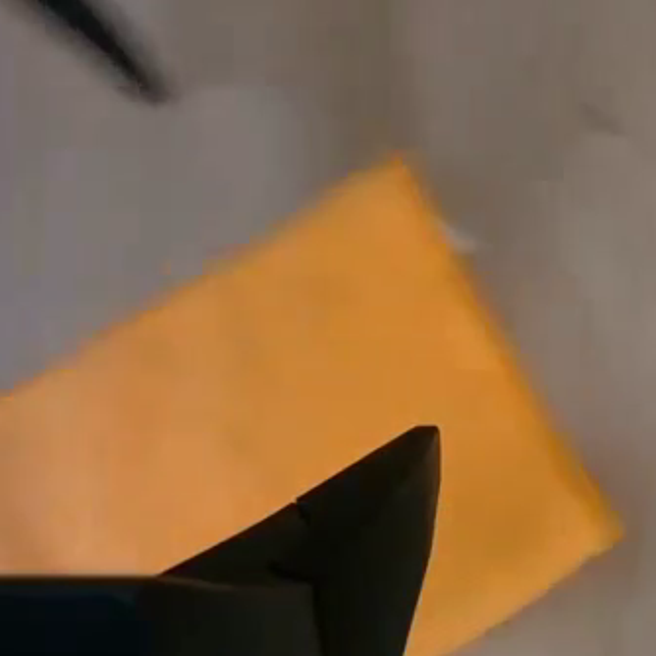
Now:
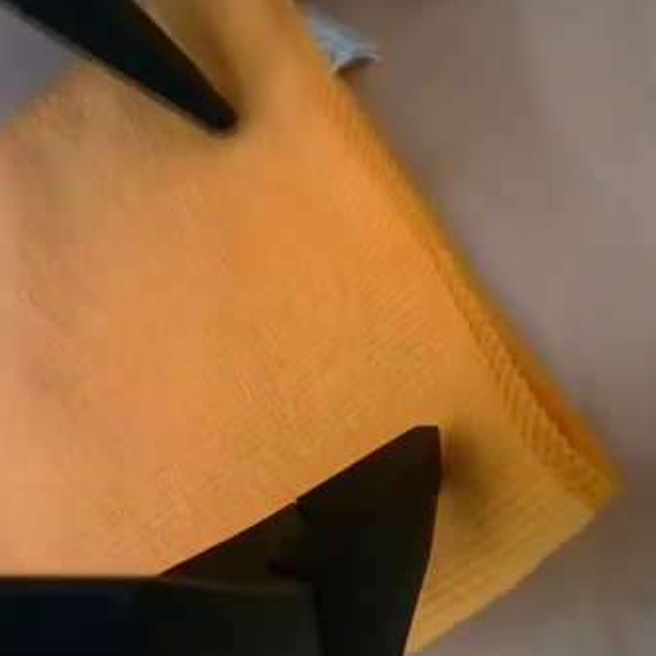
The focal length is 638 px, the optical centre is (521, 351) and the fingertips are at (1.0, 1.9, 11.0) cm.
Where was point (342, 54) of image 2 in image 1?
[452, 246]
